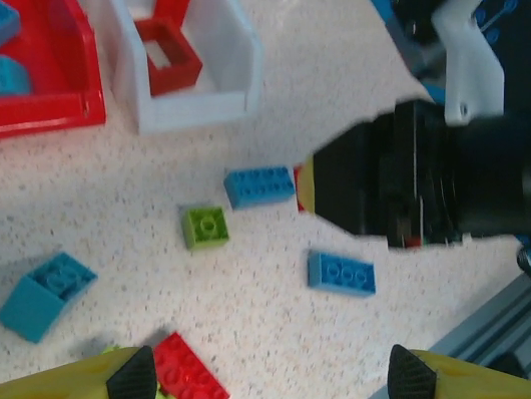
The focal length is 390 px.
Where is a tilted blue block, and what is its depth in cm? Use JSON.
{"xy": [45, 296], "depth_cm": 24.2}
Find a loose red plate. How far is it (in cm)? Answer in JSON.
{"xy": [189, 380], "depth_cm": 27.6}
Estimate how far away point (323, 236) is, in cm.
40.4
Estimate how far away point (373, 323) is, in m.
0.389
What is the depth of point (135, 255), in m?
0.314
